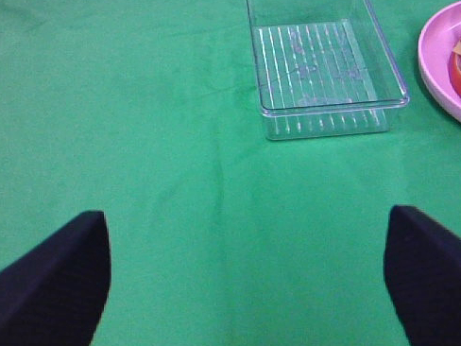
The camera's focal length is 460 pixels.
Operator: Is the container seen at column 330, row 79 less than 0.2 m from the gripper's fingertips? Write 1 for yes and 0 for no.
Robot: 0
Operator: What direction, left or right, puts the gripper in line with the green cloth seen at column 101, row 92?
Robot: That's left.
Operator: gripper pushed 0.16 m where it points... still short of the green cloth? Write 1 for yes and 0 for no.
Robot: 1
